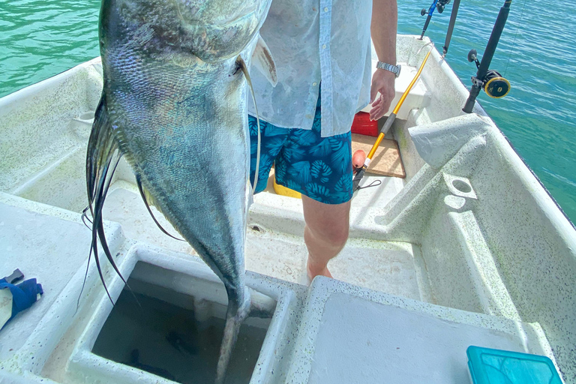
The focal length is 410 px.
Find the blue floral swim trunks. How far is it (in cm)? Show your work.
Location: (304, 160)
Edges: (250, 139), (351, 178)
Size in the image = sqrt((351 - 250)^2 + (178 - 139)^2) = 108 px
Actual size: about 39.0 cm
Depth = focal length * actual size / size in the image = 410 * 39.0 / 108 = 148.1 cm
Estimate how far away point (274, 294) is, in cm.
131.9
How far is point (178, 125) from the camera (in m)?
0.903
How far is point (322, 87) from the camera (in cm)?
132.2
